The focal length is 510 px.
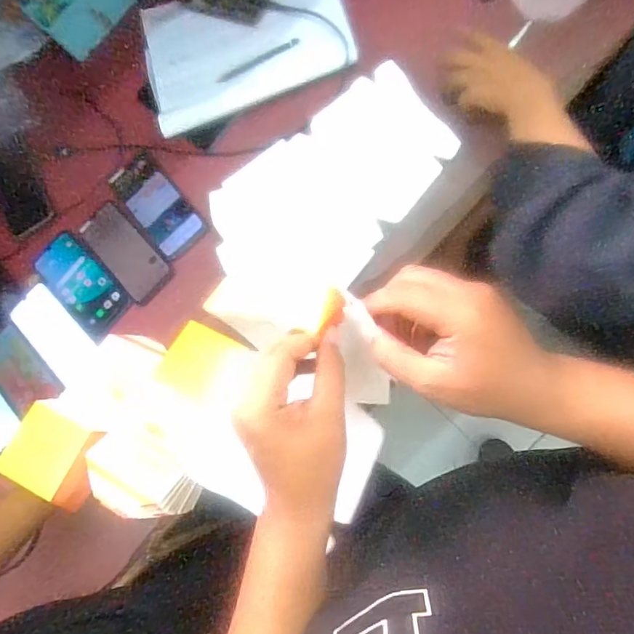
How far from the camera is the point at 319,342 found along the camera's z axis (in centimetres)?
36.0

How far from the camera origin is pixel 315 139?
2.376 feet

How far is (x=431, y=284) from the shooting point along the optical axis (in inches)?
12.89

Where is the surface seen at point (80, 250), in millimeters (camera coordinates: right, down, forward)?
(-360, -101, 780)

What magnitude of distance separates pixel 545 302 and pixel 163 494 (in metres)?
0.444

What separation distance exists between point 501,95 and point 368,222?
20.7 cm

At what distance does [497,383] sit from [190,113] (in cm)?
63.6

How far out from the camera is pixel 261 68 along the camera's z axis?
753 mm

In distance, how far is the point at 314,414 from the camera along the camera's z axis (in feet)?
1.125

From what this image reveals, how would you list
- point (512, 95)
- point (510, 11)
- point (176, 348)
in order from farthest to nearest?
1. point (510, 11)
2. point (176, 348)
3. point (512, 95)

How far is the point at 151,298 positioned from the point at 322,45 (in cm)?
43.8

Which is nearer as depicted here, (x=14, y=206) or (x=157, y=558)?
(x=157, y=558)

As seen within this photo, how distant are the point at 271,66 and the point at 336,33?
10.4cm

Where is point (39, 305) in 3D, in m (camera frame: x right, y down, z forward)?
(-0.423, -0.018, 0.779)

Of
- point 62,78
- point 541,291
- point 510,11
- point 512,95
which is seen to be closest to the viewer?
point 541,291

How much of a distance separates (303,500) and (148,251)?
0.524 meters

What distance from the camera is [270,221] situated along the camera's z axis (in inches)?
28.08

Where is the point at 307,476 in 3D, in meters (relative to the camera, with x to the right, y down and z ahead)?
(-0.006, 0.106, 0.334)

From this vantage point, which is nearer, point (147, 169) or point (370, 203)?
point (370, 203)

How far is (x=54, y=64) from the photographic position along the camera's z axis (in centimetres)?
84.1

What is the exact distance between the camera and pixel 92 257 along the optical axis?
774 mm

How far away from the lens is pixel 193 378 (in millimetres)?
645

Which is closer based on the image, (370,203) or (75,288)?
(370,203)
